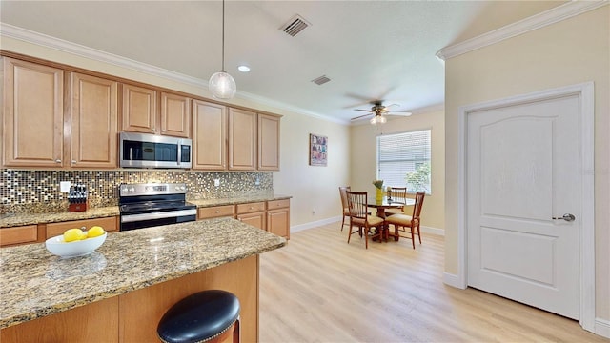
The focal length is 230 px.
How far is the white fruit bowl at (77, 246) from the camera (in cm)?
107.2
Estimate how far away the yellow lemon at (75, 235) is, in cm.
110.3
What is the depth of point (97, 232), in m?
1.170
